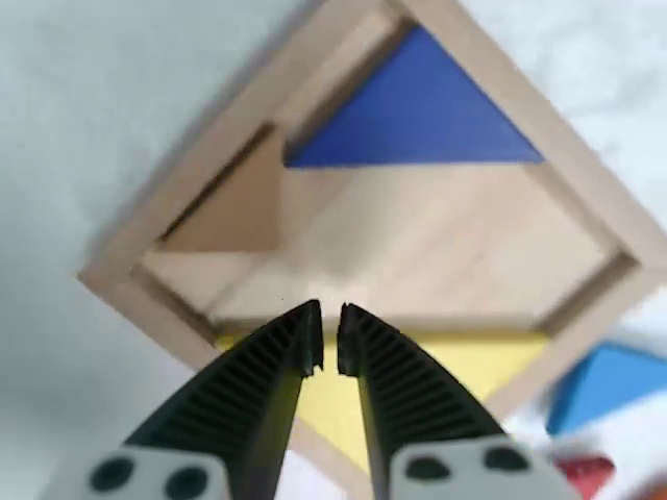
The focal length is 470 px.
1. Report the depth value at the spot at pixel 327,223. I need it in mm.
132 mm, roughly.
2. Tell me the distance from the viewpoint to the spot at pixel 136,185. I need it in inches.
That's 4.9 in.
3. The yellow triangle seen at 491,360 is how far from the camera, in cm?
Depth: 13.9 cm.
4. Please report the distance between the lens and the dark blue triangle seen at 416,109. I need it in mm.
About 121 mm from the camera.
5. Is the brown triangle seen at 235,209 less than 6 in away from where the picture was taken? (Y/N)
Y.
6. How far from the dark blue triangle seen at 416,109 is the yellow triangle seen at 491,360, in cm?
roughly 7.6 cm
